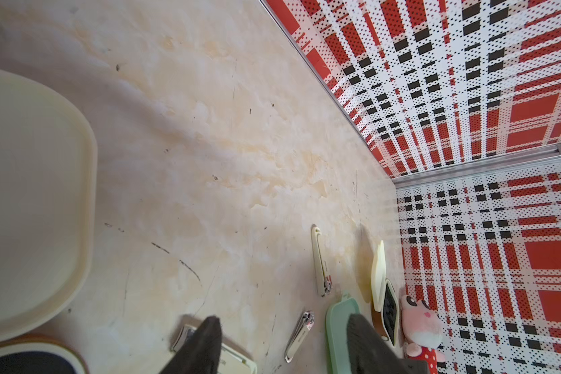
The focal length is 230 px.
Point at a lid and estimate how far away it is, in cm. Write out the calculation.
Position in the image: (25, 138)
Endpoints: (26, 79), (26, 331)
Apparent size = 331 − 79 = 252 px
Real size ≈ 10.3 cm
Distance from the camera = focal length × real size ÷ apparent size = 230 × 10.3 ÷ 252 = 9.4 cm
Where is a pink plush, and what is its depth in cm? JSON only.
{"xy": [422, 329], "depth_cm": 55.6}
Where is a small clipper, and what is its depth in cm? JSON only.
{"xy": [305, 323], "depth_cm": 27.1}
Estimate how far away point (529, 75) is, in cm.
44.4
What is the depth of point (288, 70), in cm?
34.5
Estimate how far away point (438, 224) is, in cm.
75.2
